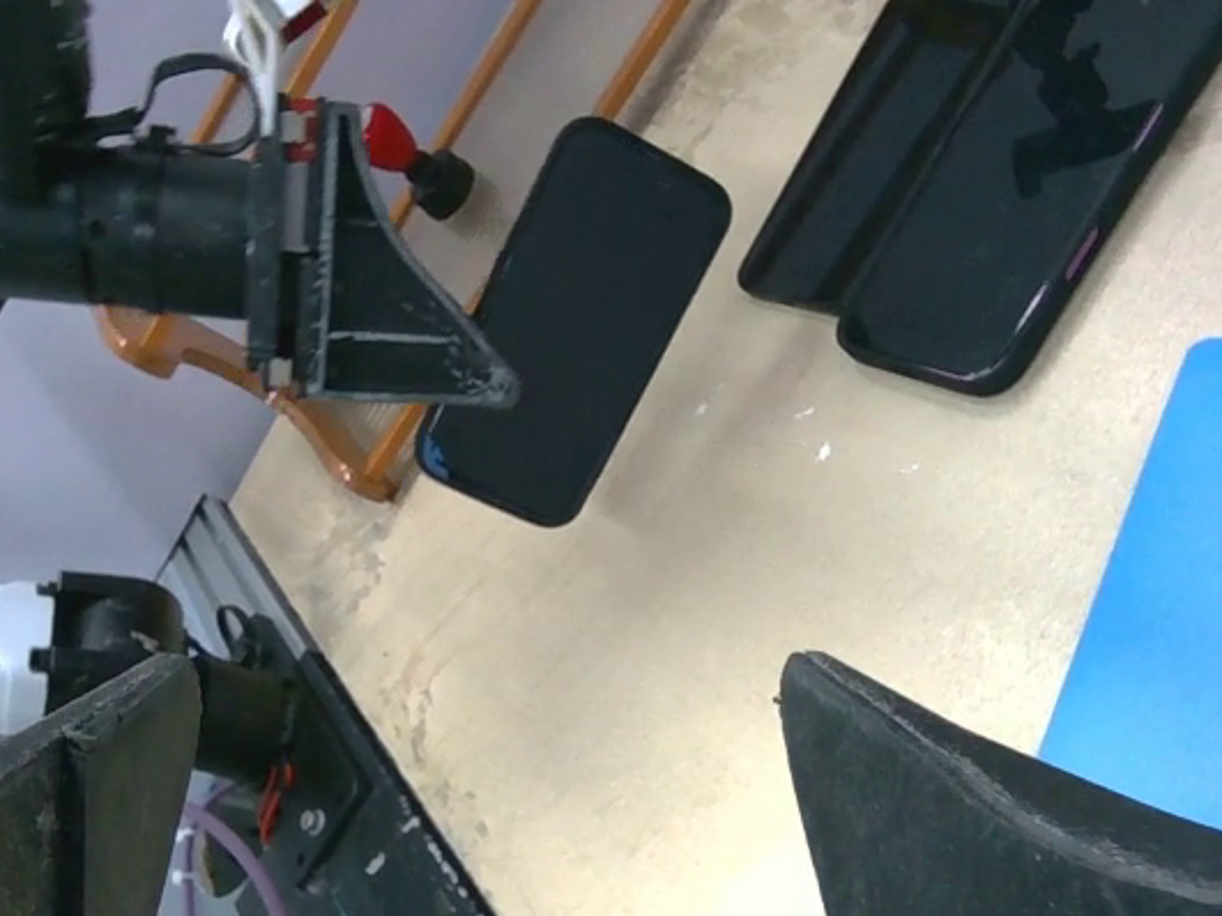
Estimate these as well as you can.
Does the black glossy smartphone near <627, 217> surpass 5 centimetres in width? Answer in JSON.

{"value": true}

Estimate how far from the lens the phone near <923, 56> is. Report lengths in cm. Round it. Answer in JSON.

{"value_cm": 39}

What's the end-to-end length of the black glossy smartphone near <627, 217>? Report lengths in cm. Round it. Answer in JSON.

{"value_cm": 15}

